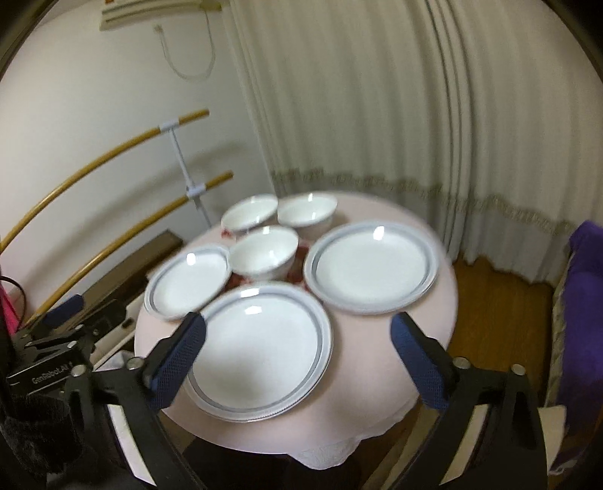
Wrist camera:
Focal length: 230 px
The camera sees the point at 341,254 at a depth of 38.1 cm.
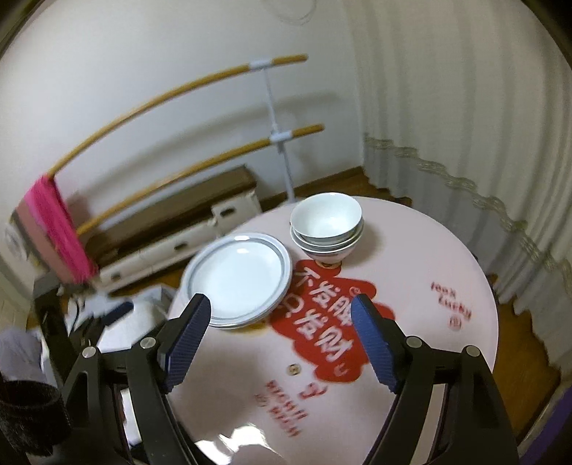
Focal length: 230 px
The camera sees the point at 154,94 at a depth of 99.5 cm.
